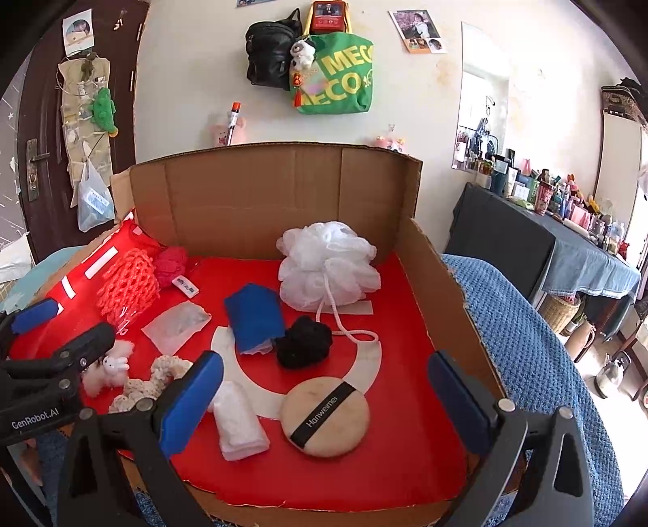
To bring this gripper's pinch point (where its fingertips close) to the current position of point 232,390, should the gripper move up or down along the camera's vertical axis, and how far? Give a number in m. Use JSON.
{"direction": "down", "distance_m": 0.028}

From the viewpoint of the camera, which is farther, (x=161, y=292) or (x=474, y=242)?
(x=474, y=242)

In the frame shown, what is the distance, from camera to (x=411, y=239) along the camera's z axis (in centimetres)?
22.1

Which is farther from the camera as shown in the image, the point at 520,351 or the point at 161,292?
the point at 161,292

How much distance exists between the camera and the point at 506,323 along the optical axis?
0.215m

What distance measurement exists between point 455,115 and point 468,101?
0.409 ft

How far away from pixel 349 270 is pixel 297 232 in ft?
0.197

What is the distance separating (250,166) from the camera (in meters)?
0.233

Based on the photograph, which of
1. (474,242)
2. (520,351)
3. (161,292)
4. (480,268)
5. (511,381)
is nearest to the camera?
(511,381)

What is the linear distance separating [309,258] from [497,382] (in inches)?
6.57

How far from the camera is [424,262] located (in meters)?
0.186

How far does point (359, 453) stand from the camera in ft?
0.382

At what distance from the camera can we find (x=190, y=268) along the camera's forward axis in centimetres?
27.0

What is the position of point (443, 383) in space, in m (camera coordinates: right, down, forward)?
(0.049, 0.042, 0.087)

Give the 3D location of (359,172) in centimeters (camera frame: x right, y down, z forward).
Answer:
(3.5, -11.1, 23.2)

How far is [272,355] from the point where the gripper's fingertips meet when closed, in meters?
0.065

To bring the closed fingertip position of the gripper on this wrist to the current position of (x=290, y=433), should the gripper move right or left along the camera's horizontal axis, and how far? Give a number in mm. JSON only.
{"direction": "left", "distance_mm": 20}

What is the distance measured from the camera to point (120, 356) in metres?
0.140

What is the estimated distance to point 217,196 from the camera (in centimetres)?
25.1

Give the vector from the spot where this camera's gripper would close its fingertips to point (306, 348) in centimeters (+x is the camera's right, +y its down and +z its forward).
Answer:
(-1.2, 0.7, 2.6)

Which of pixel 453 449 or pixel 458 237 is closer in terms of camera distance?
pixel 453 449

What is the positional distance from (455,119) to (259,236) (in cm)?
115.7

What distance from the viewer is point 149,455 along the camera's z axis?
4.1 cm

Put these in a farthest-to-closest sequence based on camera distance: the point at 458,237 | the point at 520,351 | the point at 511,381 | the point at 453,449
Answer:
the point at 458,237 → the point at 520,351 → the point at 511,381 → the point at 453,449

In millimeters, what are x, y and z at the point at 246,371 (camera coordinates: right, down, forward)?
(-56, 64, 163)

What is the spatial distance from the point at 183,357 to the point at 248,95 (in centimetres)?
117.1

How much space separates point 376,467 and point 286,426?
0.057 m
